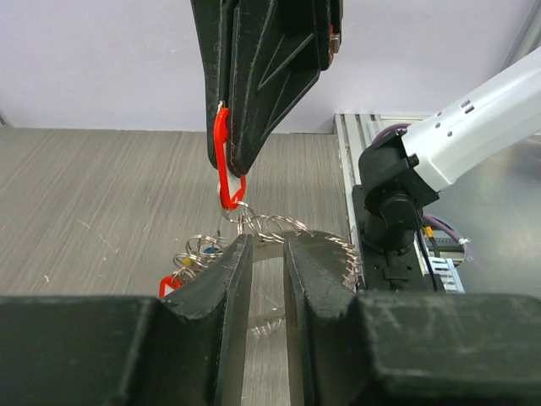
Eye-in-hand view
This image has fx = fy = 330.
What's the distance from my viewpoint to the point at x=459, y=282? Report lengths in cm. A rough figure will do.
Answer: 41 centimeters
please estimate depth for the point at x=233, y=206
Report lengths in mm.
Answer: 160 millimeters
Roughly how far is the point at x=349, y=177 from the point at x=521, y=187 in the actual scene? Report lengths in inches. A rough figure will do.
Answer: 11 inches
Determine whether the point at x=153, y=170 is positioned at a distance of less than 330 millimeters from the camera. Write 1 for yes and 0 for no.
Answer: 0
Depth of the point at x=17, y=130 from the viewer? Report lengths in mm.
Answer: 655 millimeters
